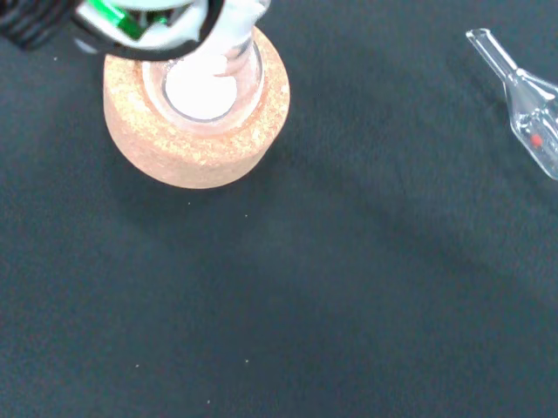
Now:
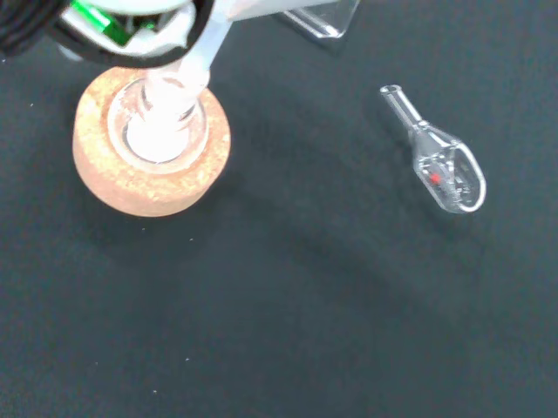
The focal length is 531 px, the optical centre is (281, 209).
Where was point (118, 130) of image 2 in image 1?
[155, 82]
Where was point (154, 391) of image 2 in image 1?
[208, 401]
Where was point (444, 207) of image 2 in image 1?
[549, 174]
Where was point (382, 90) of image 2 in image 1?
[468, 34]
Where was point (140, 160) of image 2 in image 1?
[183, 117]
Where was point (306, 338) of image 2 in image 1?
[389, 334]
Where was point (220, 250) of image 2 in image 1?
[281, 228]
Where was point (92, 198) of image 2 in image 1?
[128, 166]
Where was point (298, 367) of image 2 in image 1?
[381, 369]
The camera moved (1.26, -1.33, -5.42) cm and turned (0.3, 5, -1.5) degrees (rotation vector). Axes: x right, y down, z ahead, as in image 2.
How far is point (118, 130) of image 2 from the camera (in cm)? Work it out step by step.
Same point in image 1: (155, 82)
Lens distortion: small
Corrected for the turn = (155, 82) rotated by (-0.3, -5, 1.5) degrees = (109, 78)
Disparity in y = 78 - 130 = -52 px
Pixels from centre = 78 - 209 = -131 px
Depth = (focal length * move down - pixels from centre * move ahead) / disparity = (531 * (-1.33) - (-131) * (-5.42)) / (-52) = (-706.23 - 710.02) / (-52) = -1416.25 / (-52) = 27.2 cm
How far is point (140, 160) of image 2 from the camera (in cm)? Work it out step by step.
Same point in image 1: (183, 117)
Lens distortion: small
Corrected for the turn = (183, 117) rotated by (-0.3, -5, 1.5) degrees = (137, 115)
Disparity in y = 115 - 160 = -45 px
Pixels from centre = 115 - 209 = -94 px
Depth = (focal length * move down - pixels from centre * move ahead) / disparity = (531 * (-1.33) - (-94) * (-5.42)) / (-45) = (-706.23 - 509.48) / (-45) = -1215.71 / (-45) = 27.0 cm
